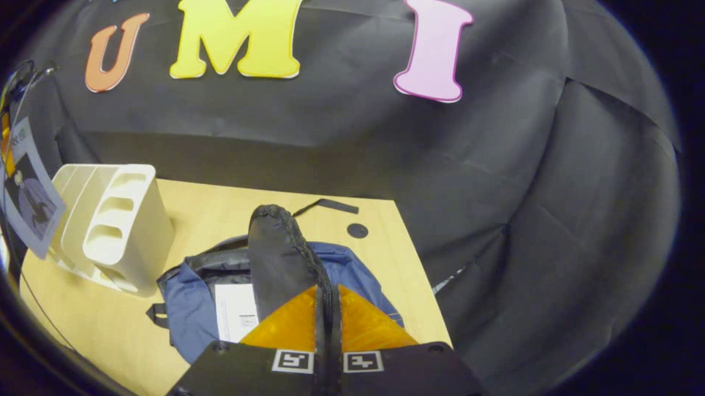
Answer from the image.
So how far away from us is pixel (153, 241) in this picture?
Answer:
34.2cm
For pixel (397, 222) and pixel (345, 30), whose distance to the camera is larger?
Answer:
Pixel (397, 222)
I want to know how far pixel (503, 253) is from the camera.
Answer:
74.3cm
Not the pixel distance, the real one: how far is pixel (153, 241) from pixel (134, 293)?
Answer:
13.3cm
Need the farther of pixel (297, 83) and pixel (134, 293) from the camera.
Answer:
Pixel (297, 83)
Please tell me the depth of pixel (244, 261) as seen from the camera.
Answer:
39.1cm
Judging from the image, how far is pixel (297, 83) from pixel (503, 253)?
Answer:
89.6cm
Measure the straight-line distance from pixel (345, 30) to pixel (244, 261).
Answer:
58.3cm
